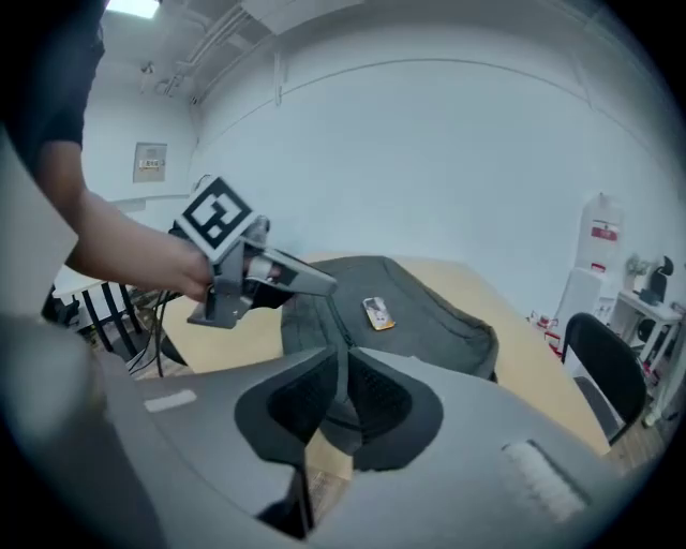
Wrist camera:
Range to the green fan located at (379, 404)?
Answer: I'd need a view that shows the green fan, and this one doesn't.
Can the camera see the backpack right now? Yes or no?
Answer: yes
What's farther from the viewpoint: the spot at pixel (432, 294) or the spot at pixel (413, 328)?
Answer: the spot at pixel (432, 294)
